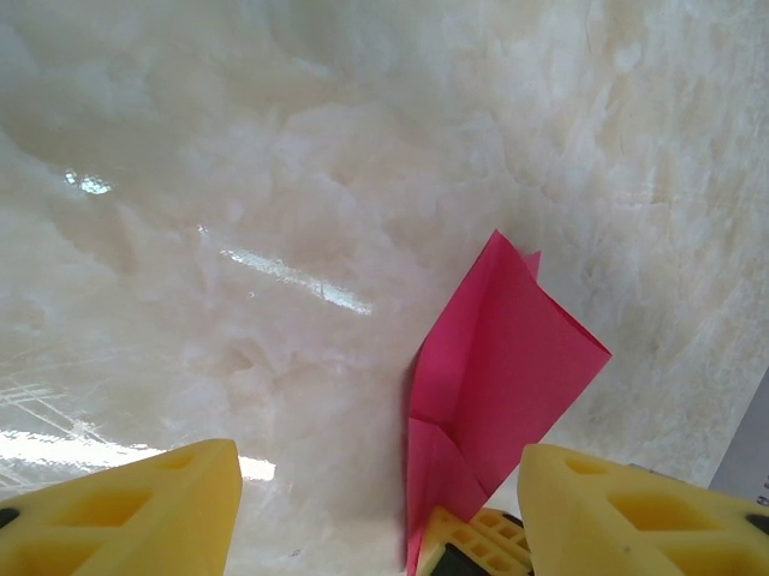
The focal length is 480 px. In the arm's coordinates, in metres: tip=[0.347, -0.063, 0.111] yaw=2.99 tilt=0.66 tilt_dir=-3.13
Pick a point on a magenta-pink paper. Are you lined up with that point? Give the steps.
Magenta-pink paper: at (505, 348)
Spot straight below the gripper: (210, 310)
Gap right in the image ≈ 0.127 m
Gap up in the image ≈ -0.040 m
Image right, in the arm's axes = (cos(yaw), sin(yaw)) = (cos(2.99), sin(2.99)) = (-0.989, 0.151)
Image up, in the arm's axes = (-sin(yaw), cos(yaw)) = (-0.151, -0.989)
Move = gap right × image right + gap up × image up = 0.127 × (-0.989, 0.151) + (-0.040) × (-0.151, -0.989) = (-0.120, 0.059) m
Target = tip + move = (0.347, -0.063) + (-0.120, 0.059) = (0.227, -0.004) m
Distance to move = √((-0.120)² + 0.059²) = 0.134 m
Lined up (within 0.02 m)? 0.134 ≥ 0.02, so no
